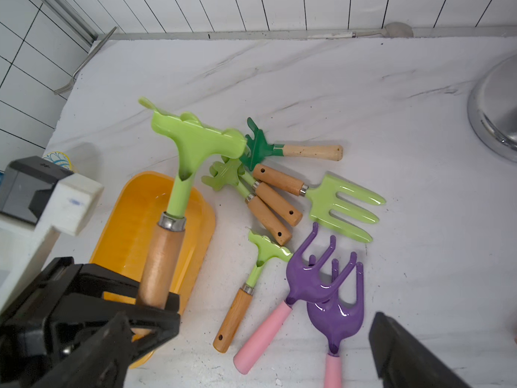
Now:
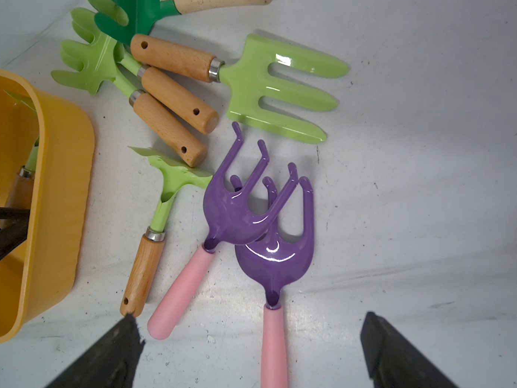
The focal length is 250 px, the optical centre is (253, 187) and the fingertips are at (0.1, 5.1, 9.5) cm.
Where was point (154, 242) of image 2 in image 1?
[248, 294]
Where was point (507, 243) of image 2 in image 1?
[495, 325]
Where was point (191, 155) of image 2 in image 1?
[283, 238]
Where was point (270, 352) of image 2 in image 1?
out of view
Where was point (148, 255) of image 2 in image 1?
[242, 304]
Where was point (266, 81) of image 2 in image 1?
[334, 200]
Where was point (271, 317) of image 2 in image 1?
[332, 363]
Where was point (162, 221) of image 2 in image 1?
[255, 280]
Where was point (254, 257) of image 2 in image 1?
[321, 314]
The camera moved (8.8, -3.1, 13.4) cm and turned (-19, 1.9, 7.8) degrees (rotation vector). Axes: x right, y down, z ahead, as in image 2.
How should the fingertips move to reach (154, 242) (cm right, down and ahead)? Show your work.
In image 1: (248, 294)
Lens distortion: small
Without the rotation = (248, 294) rotated by (19, -1.9, -7.8) degrees = (248, 206)
Shift in x = 248 − 154 = 94 px
Pixels from centre = 248 − 253 = -5 px
Depth = (focal length × move right − pixels from centre × move ahead) / shift = (250 × 8.8 − (-5) × 13.4) / 94 = (2200 − (-67)) / 94 = 2267 / 94 = 24.1 cm
Right of the camera ≈ -9.5 cm
Down from the camera ≈ 4.9 cm
From the fingertips = (right, down, depth) − fingertips = (-9.5, 4.9, 24.1) − (0.1, 5.1, 9.5) = (-9.6, -0.2, 14.6) cm
Between the fingers? no
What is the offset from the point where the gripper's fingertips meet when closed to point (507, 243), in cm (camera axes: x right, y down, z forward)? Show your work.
In image 1: (495, 325)
Lens distortion: small, but non-square pixels can throw off triangulation
Depth by eye ≈ 18.3 cm
Right of the camera ≈ 18.7 cm
Down from the camera ≈ 3.8 cm
From the fingertips = (right, down, depth) − fingertips = (18.7, 3.8, 18.3) − (0.1, 5.1, 9.5) = (18.6, -1.3, 8.8) cm
Between the fingers? no
